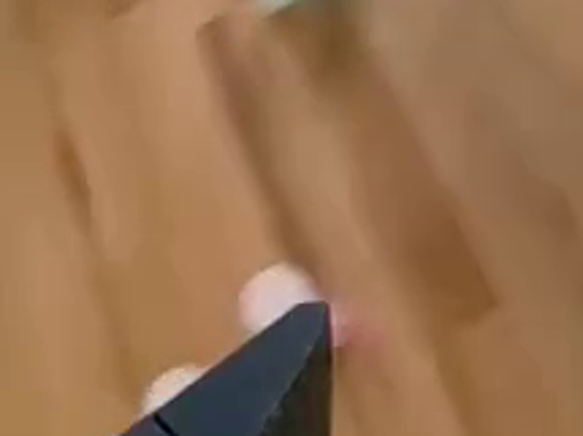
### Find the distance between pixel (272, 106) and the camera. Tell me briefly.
Pixel (272, 106) sits 18.2 inches from the camera.

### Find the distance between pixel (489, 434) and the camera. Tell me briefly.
Pixel (489, 434) sits 14.3 inches from the camera.

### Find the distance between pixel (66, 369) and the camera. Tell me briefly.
Pixel (66, 369) sits 18.1 inches from the camera.

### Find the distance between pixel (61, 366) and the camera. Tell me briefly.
Pixel (61, 366) sits 18.2 inches from the camera.

